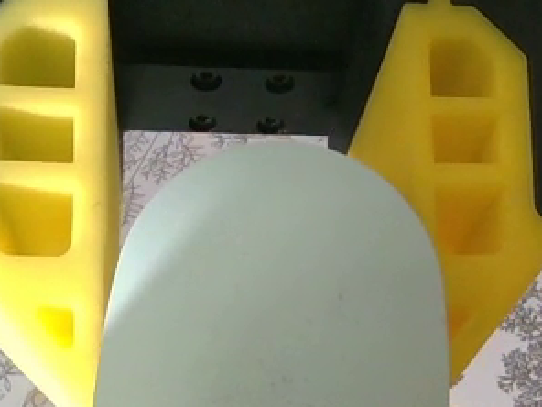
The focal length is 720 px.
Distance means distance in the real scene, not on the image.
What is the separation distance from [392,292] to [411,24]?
47mm

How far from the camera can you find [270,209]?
86 mm

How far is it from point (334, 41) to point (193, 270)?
75 mm

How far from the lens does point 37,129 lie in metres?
0.100

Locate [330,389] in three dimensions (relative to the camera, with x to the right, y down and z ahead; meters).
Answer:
(0.006, 0.020, 0.078)

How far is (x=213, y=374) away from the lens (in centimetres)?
7.8

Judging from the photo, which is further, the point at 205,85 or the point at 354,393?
the point at 205,85

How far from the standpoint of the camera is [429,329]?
3.19 inches

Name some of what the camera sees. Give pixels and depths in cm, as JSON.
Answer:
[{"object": "pale green charging case", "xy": [273, 354], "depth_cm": 7.9}]

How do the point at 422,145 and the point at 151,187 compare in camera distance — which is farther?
the point at 151,187

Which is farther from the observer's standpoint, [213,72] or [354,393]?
[213,72]

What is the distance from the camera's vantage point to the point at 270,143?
88 millimetres

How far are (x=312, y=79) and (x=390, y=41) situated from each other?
3.4 centimetres

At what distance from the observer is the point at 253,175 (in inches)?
3.42

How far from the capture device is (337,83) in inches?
5.82

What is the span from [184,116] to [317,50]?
32mm

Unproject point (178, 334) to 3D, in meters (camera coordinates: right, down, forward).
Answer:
(-0.010, 0.015, 0.080)

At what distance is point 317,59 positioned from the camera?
146 millimetres
